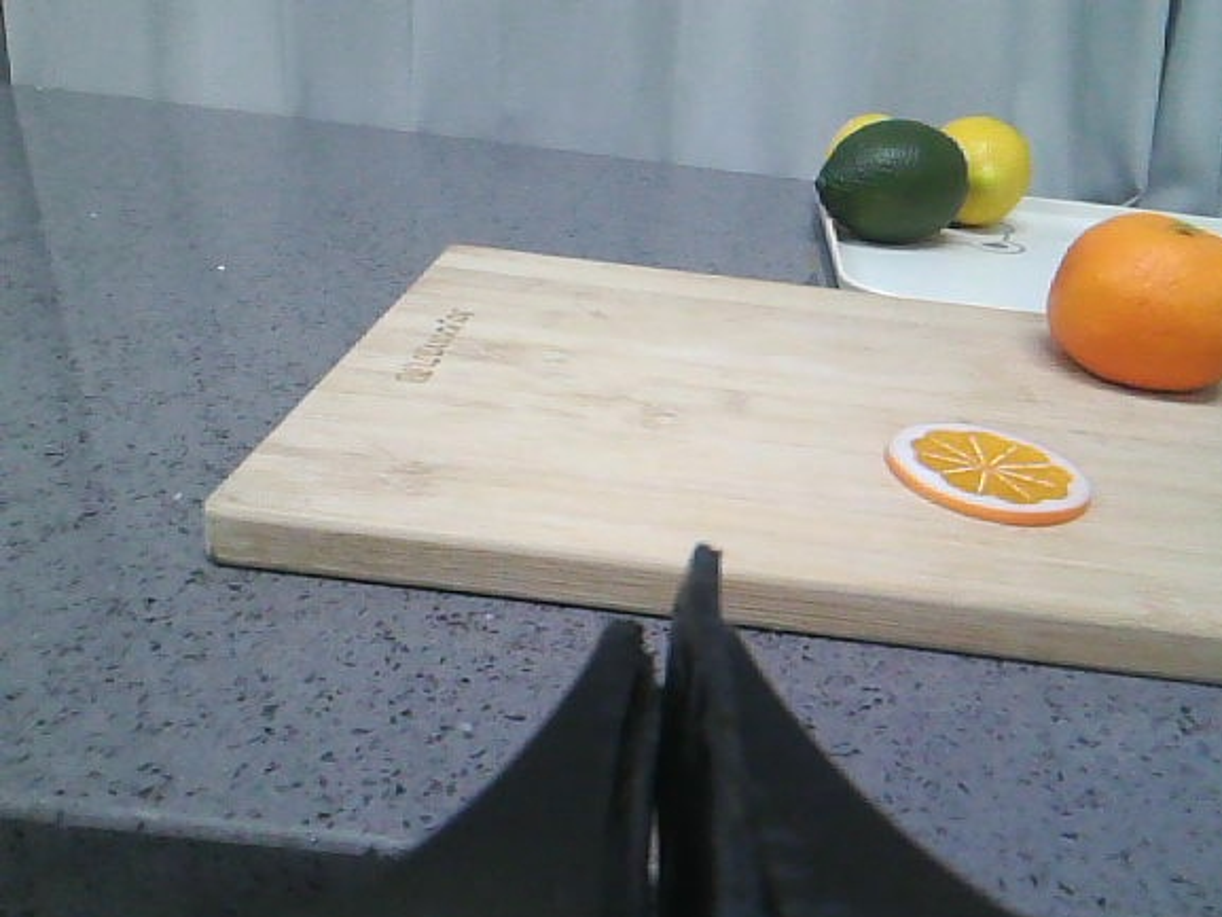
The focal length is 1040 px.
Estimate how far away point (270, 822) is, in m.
0.189
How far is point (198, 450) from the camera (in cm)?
30.9
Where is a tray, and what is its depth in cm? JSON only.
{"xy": [1000, 265], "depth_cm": 58.9}
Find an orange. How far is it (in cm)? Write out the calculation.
Location: (1159, 301)
Edges: (1124, 384), (1188, 223)
Apparent size = √((1188 − 1124)² + (384 − 223)²) = 173 px
Real size ≈ 6.2 cm
Distance from the camera = focal length × real size ÷ apparent size = 1040 × 6.2 ÷ 173 = 37.3 cm
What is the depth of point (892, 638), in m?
0.256
